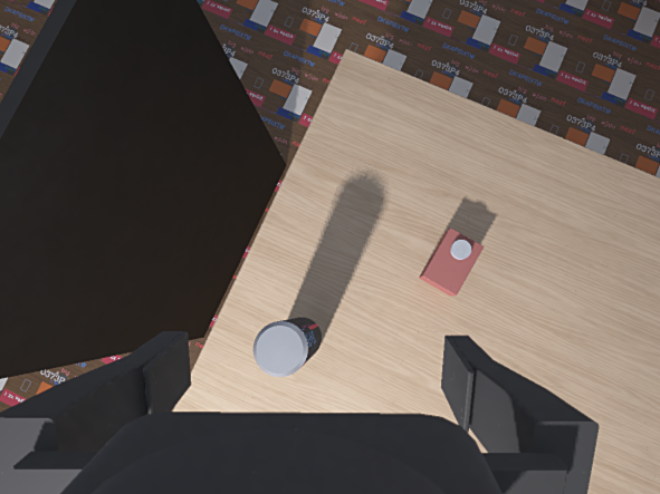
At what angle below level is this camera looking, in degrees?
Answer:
80
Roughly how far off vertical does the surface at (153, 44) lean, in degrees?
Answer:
0
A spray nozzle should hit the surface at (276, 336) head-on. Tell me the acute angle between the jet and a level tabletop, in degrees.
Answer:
90
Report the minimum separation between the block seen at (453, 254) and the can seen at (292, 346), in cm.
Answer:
14
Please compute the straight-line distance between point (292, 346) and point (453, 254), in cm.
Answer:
22
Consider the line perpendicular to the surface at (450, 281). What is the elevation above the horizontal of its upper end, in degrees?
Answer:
90
